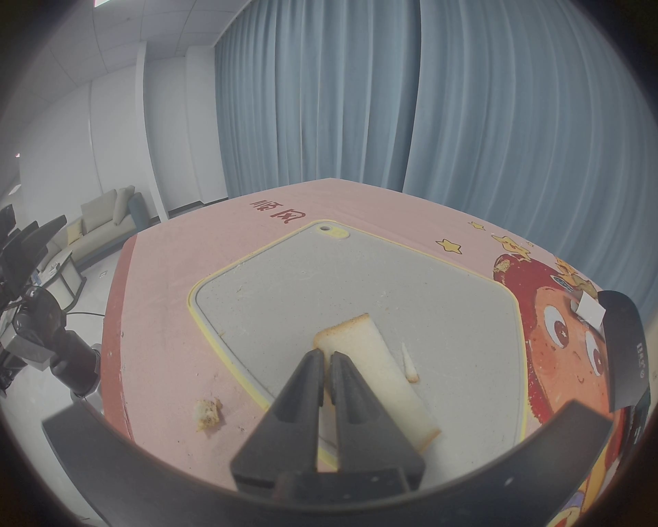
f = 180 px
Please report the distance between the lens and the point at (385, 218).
Somewhere near 27.1 centimeters.
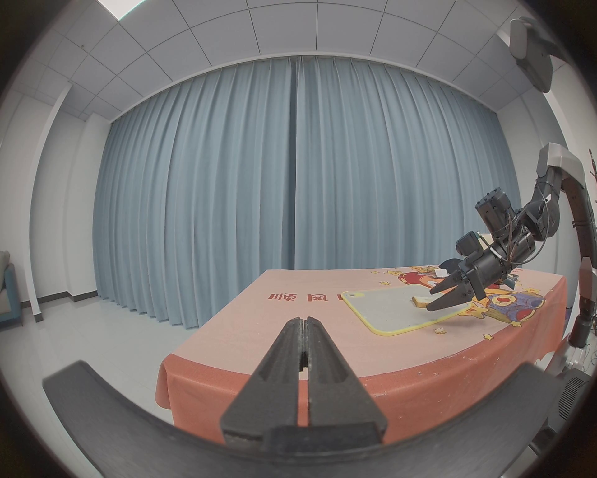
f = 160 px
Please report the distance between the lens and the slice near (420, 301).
Somewhere near 27.1 centimeters.
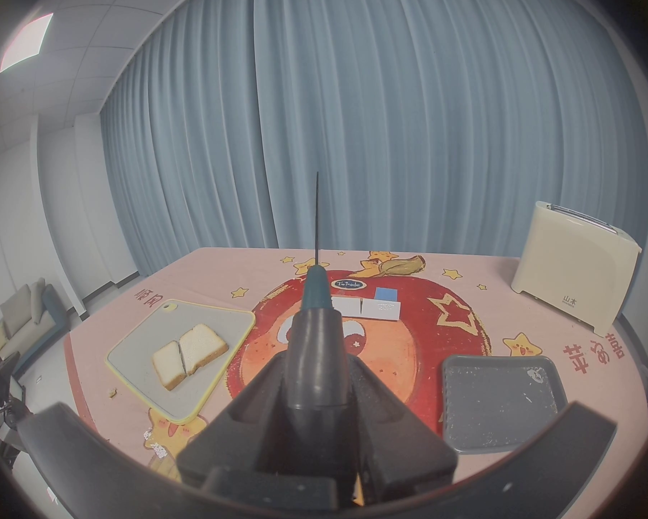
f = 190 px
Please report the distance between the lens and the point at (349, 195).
Somewhere near 88.8 centimeters.
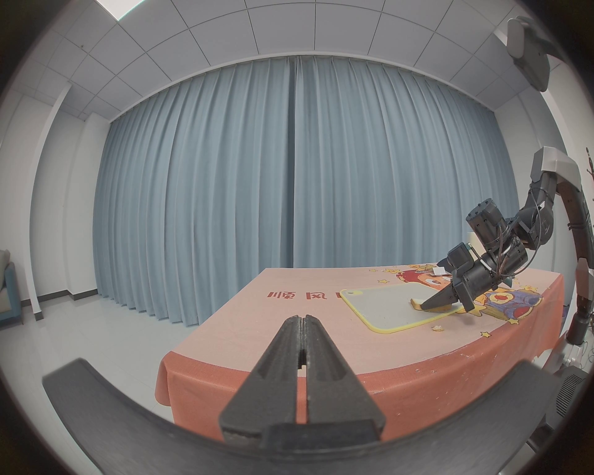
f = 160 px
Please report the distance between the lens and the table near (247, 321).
Somewhere near 25.4 centimeters.
